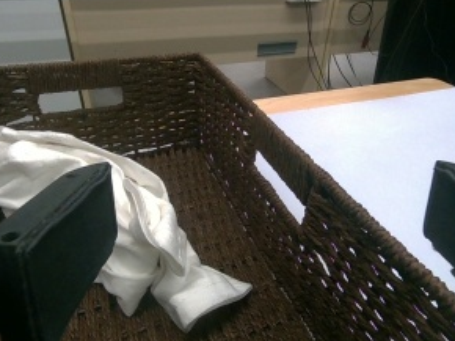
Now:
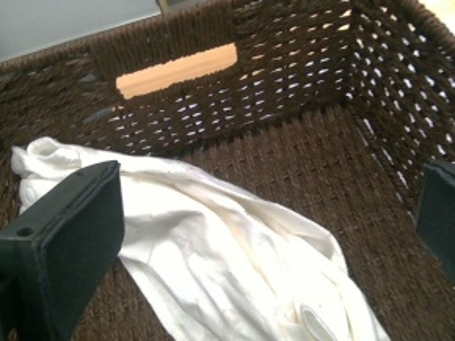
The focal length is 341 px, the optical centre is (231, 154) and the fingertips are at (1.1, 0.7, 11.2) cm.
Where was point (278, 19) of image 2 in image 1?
[148, 77]
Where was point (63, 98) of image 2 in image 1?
out of view
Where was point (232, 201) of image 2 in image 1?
[102, 157]
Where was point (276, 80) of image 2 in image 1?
[150, 121]
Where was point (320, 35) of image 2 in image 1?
[176, 93]
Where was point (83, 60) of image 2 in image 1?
[20, 76]
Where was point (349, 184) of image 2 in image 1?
[192, 186]
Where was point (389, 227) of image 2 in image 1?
[213, 206]
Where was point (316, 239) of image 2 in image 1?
[152, 187]
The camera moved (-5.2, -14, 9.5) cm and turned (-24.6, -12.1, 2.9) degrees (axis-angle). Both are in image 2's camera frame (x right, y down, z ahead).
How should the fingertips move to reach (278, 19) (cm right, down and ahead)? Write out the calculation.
In image 1: (148, 77)
Lens distortion: small
Without the rotation = (148, 77) rotated by (24.6, 12.1, -2.9) degrees = (204, -96)
Disparity in y = -96 − 19 = -115 px
Pixels from centre = -96 − 154 = -250 px
Depth = (focal length × move down − pixels from centre × move ahead) ÷ disparity = (341 × (-14) − (-250) × 9.5) ÷ (-115) = (-4774 − (-2375)) ÷ (-115) = -2399 ÷ (-115) = 20.9 cm
Right of the camera = (x − centre x) × depth ÷ focal length = (278 − 231) × 20.9 ÷ 341 = 2.9 cm
Down from the camera = (y − centre y) × depth ÷ focal length = (19 − 154) × 20.9 ÷ 341 = -8.3 cm
From the fingertips = (right, down, depth) − fingertips = (2.9, -8.3, 20.9) − (1.1, 0.7, 11.2) = (1.8, -9.0, 9.7) cm
Between the fingers? no
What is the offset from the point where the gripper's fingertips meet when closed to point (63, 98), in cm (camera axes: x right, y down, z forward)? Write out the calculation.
In image 1: out of view, so can't triangulate
Depth by eye ≈ 20.7 cm
Right of the camera = (x − centre x) × depth ÷ focal length = (63 − 231) × 20.7 ÷ 341 = -10.2 cm
Down from the camera = (y − centre y) × depth ÷ focal length = (98 − 154) × 20.7 ÷ 341 = -3.4 cm
From the fingertips = (right, down, depth) − fingertips = (-10.2, -3.4, 20.7) − (1.1, 0.7, 11.2) = (-11.3, -4.1, 9.5) cm
Between the fingers? no
